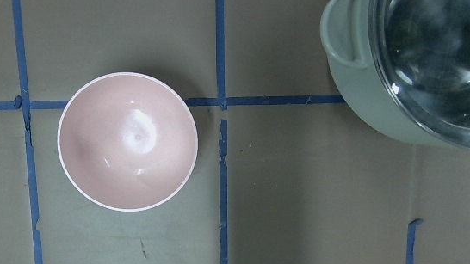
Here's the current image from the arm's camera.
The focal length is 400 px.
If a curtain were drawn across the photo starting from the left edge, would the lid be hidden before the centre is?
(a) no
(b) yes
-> (a)
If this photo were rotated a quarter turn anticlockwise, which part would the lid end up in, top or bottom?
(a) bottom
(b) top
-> (b)
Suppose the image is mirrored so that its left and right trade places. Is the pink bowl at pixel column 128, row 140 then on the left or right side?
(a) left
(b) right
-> (b)
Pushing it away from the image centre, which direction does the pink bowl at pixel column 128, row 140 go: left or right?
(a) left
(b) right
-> (a)
